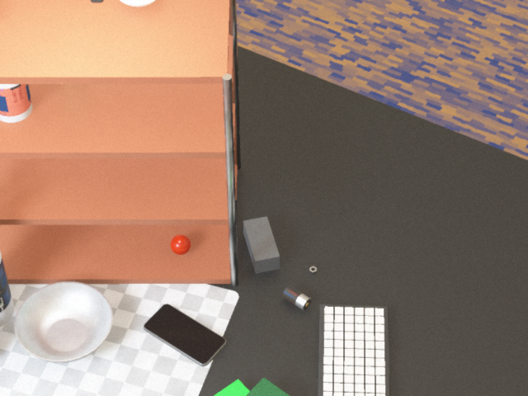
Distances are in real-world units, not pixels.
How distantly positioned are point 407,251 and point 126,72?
0.75 meters

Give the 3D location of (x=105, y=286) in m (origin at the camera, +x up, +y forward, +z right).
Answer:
(-0.172, 2.520, -0.307)

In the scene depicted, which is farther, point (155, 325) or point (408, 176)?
point (408, 176)

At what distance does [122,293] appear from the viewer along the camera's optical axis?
250.9cm

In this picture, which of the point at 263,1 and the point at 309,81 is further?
the point at 263,1

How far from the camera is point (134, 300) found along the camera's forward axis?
249.7 centimetres

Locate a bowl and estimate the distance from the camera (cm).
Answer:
[63,322], 246.0 cm

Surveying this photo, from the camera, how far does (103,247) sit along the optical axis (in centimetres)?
256.4

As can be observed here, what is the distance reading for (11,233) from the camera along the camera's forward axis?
259.1 cm

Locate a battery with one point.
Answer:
(296,297)

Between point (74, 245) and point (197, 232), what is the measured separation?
0.24 metres

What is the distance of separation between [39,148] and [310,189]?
654 mm

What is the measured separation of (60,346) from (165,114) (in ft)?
1.59

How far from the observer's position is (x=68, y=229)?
2596mm

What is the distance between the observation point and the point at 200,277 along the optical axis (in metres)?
2.51

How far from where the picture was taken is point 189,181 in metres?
2.44

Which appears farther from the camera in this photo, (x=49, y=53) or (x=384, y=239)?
(x=384, y=239)

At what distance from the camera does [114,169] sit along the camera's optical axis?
2.46m

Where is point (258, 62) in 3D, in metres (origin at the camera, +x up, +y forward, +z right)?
(0.306, 2.939, -0.012)
